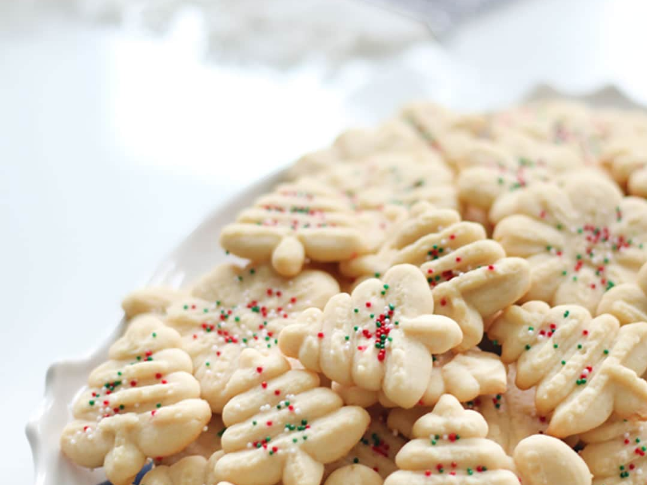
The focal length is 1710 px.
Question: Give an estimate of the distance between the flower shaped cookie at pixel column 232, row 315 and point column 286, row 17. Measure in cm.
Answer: 22.5 cm.

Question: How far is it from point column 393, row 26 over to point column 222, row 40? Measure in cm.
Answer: 6.2 cm.

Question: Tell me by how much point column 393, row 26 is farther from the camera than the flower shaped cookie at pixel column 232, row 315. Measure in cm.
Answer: 19.6 cm.

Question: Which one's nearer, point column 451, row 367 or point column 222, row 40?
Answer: Point column 451, row 367.

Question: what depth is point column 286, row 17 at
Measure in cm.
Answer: 63.2 cm.

